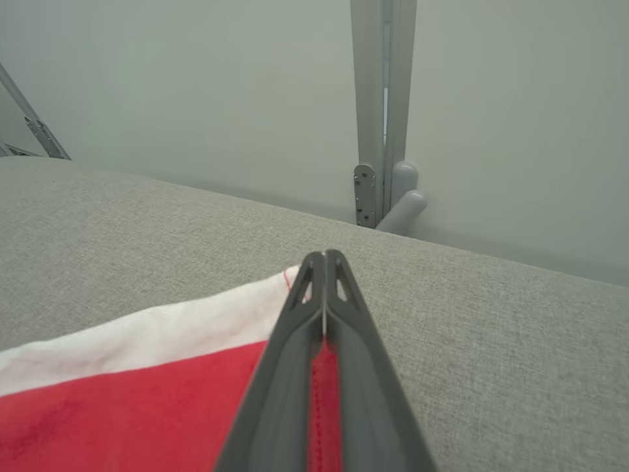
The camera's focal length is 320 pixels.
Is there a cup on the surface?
No, there is no cup in view.

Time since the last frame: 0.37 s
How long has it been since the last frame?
0.37 s

Can you tell me whether the metal strut at (383,98) or the pale wall at (548,98) is closer to the camera?
The pale wall is closer.

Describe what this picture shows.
A gripper with two dark grey fingers is over a red and white piece of cloth on a speckled grey surface, with a pale panel and metal supports behind it.

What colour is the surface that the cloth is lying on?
The surface is grey.

